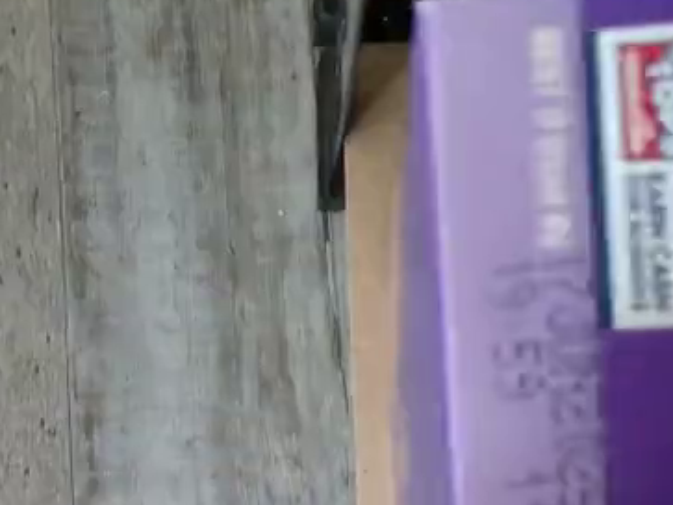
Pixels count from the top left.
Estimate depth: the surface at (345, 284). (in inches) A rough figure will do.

15 inches

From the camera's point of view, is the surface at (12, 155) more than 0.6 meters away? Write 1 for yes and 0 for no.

0

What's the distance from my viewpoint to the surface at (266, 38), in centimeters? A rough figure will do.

38 centimeters

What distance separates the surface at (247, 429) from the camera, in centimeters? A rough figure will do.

36 centimeters

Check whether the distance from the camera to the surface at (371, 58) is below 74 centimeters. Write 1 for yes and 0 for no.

1

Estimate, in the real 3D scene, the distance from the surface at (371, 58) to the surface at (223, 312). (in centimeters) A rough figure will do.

10 centimeters

